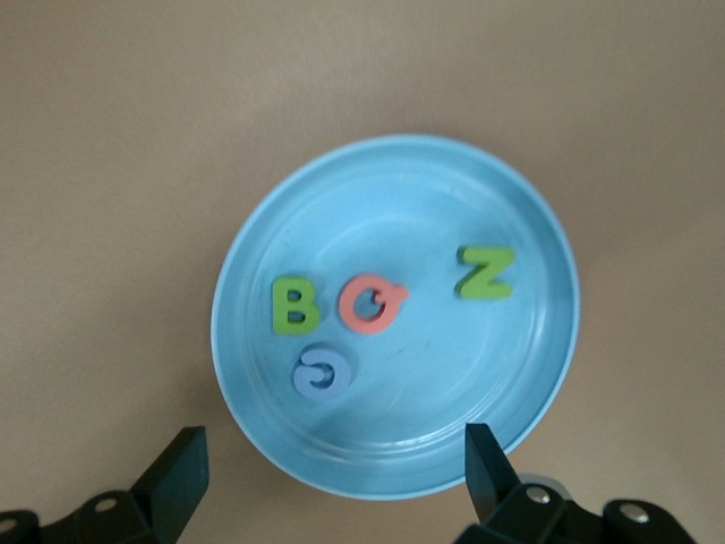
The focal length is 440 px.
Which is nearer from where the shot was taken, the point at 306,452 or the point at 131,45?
the point at 131,45

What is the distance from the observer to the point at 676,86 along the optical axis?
257 mm

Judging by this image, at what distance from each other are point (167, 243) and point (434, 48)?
0.173 metres

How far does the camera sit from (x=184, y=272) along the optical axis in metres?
0.229

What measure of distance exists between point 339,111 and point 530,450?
243 millimetres

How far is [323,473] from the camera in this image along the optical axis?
24.0cm

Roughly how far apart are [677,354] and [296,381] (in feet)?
0.837

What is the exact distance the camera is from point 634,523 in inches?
3.60

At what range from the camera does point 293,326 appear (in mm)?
232

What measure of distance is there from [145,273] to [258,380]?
3.19 inches

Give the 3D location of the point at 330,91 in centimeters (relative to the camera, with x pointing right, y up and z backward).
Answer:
(-1.8, 9.4, -22.5)

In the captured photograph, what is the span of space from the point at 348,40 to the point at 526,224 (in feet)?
0.442

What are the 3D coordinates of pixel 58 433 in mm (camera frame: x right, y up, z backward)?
(-164, -85, -232)

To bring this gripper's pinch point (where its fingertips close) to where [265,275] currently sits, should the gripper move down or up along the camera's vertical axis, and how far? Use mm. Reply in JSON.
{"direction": "up", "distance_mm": 59}

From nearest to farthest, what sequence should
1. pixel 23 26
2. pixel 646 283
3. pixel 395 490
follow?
pixel 23 26 < pixel 395 490 < pixel 646 283

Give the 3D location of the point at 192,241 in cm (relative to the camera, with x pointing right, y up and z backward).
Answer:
(-9.0, 1.7, -22.7)

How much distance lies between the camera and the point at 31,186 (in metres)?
0.209

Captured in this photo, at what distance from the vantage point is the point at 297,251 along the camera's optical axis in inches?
9.12

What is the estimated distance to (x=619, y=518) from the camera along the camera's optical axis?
0.094m

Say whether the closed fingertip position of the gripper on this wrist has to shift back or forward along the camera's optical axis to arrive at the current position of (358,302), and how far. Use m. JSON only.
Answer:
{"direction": "forward", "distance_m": 0.079}

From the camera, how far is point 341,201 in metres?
0.229

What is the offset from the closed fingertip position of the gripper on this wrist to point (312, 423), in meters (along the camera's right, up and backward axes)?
(-0.019, -0.025, -0.084)

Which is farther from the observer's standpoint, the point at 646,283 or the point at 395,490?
the point at 646,283

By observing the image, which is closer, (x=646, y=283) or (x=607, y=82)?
(x=607, y=82)

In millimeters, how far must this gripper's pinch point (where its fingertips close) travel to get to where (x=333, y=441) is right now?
95

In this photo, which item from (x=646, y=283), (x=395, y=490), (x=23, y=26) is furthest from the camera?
(x=646, y=283)

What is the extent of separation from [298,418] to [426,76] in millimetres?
199
